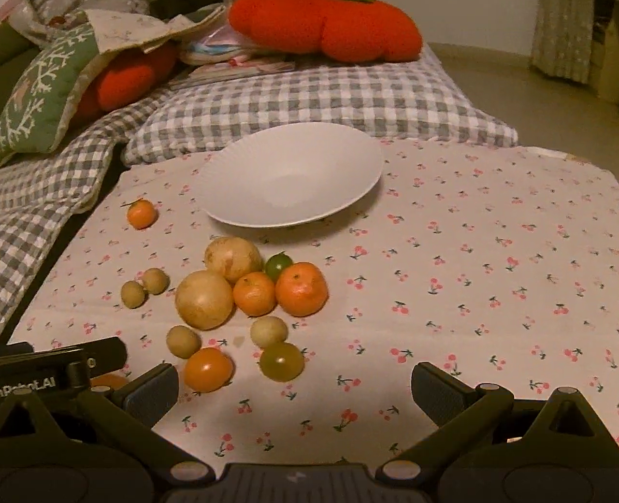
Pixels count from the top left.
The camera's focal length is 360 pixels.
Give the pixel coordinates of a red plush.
<327, 24>

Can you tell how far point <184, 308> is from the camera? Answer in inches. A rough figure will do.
Approximately 9 inches

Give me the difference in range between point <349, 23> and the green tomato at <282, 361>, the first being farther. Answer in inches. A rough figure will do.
Approximately 9 inches

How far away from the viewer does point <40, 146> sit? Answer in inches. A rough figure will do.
Approximately 16 inches

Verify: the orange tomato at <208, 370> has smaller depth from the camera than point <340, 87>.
Yes

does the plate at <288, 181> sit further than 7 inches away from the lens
Yes

